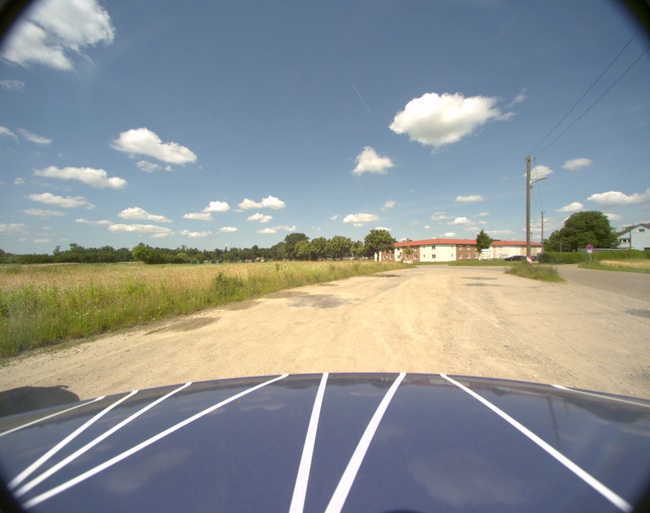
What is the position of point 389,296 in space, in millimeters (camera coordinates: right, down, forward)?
(2708, 1628, 9784)

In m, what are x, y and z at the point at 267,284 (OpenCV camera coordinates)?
(-3.10, 1.34, 12.11)

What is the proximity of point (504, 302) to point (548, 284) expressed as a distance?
6.52 metres

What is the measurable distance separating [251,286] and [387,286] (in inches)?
292

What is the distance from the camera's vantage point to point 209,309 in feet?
26.1

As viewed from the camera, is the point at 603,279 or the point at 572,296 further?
the point at 603,279

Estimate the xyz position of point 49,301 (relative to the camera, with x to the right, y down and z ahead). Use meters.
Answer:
(-7.30, 1.12, 6.01)

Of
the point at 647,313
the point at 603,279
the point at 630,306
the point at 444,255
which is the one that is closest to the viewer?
the point at 647,313

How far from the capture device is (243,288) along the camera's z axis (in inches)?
419

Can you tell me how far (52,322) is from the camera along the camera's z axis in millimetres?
5277

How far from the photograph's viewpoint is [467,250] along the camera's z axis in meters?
72.8

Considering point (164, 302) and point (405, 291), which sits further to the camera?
point (405, 291)

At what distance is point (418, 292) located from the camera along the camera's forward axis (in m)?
10.8

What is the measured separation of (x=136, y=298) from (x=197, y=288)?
1.79 metres

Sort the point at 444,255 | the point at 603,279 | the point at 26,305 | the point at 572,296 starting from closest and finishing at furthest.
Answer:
the point at 26,305 < the point at 572,296 < the point at 603,279 < the point at 444,255

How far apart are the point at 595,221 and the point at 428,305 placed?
341 feet

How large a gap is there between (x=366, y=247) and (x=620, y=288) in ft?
188

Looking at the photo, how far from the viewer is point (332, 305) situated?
8.44m

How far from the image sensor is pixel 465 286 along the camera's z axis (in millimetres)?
12191

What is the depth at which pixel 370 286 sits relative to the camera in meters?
13.7

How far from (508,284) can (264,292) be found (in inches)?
506

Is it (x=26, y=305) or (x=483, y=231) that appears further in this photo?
(x=483, y=231)

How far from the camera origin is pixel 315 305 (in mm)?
8474
